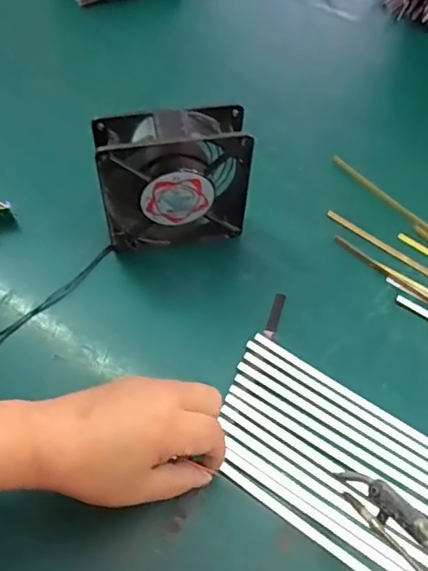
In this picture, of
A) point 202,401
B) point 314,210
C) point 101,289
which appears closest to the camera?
point 202,401

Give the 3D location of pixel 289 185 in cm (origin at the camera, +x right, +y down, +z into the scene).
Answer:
(7.7, -10.1, 55.0)

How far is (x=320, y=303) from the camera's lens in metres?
0.470

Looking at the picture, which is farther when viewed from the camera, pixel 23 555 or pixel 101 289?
pixel 101 289

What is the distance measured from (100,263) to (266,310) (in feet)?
0.511

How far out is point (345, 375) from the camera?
1.411ft

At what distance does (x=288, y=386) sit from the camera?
0.418 metres

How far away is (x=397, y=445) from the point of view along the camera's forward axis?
39.1 centimetres

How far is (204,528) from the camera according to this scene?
1.163ft

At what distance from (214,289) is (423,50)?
0.478 m

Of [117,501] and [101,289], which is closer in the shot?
[117,501]

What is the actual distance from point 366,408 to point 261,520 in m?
0.119

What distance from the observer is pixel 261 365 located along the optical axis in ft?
1.394

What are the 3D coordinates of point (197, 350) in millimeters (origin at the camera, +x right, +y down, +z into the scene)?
(-14, 54, 440)

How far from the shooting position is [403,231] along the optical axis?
51.8cm

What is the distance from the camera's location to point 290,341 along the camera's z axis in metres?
0.446

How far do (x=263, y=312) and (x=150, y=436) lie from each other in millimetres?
186

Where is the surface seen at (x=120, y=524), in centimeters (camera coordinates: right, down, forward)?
(-6.3, 16.2, 35.5)

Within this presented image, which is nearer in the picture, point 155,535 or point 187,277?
point 155,535

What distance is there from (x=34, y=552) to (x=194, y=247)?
0.283 meters

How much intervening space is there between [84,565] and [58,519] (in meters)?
0.035

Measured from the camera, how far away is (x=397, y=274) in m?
0.487

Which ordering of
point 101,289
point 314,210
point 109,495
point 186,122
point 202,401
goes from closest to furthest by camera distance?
point 109,495 → point 202,401 → point 186,122 → point 101,289 → point 314,210
